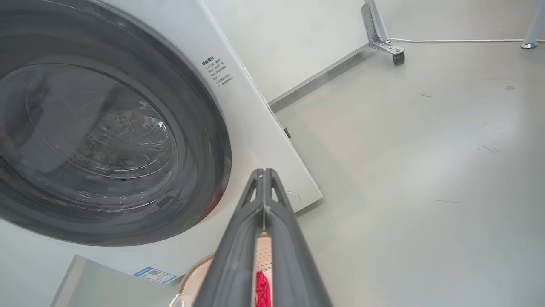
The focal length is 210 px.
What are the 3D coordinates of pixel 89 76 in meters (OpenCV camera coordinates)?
(-0.293, -0.149, 0.322)

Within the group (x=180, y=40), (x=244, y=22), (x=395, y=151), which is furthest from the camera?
(x=244, y=22)

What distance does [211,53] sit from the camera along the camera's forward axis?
335 mm

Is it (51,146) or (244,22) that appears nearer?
(51,146)

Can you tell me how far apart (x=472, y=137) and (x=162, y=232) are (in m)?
0.809

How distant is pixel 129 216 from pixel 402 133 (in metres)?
0.779

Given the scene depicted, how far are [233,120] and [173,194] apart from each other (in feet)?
0.700

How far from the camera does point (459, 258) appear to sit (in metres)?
0.379

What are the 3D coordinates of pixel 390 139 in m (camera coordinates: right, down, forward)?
(0.368, -0.096, 0.647)

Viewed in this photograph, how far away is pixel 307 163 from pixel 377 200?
0.944 ft

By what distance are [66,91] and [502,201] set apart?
2.743ft

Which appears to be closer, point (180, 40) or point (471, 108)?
point (180, 40)

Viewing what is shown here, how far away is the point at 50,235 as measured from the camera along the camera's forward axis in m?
0.435

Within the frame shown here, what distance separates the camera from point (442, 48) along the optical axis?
2.579ft

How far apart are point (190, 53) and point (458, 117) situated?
69.7cm

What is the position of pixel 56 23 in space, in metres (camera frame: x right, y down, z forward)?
(-0.282, -0.191, 0.252)

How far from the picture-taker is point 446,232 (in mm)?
417

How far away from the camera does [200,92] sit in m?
0.344

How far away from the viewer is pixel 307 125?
91.8cm

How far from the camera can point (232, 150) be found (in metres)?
0.444

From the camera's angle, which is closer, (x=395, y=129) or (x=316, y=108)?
(x=395, y=129)

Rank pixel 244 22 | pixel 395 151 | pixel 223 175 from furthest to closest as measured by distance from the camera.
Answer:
pixel 244 22, pixel 395 151, pixel 223 175

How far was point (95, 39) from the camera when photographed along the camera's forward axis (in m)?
0.275
